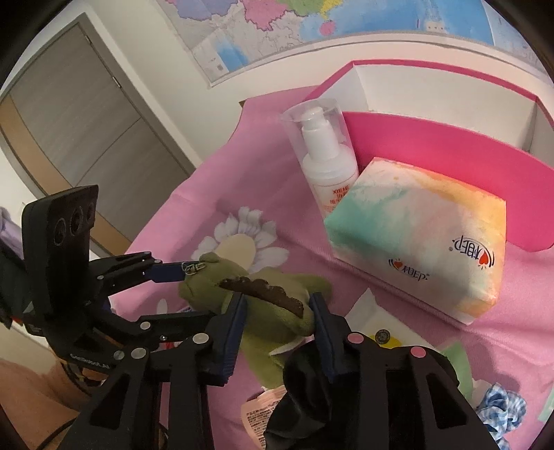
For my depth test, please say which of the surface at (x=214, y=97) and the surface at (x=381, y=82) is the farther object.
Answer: The surface at (x=214, y=97).
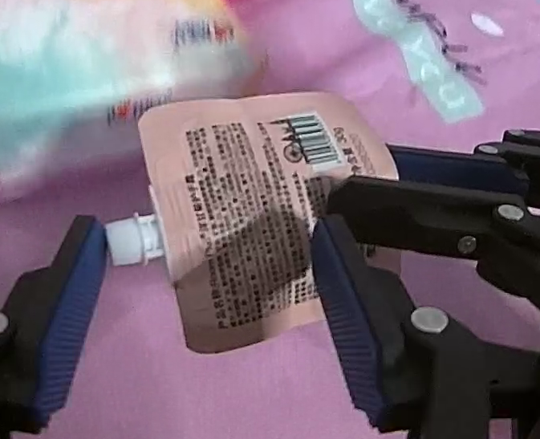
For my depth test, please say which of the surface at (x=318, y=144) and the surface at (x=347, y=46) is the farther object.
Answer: The surface at (x=347, y=46).
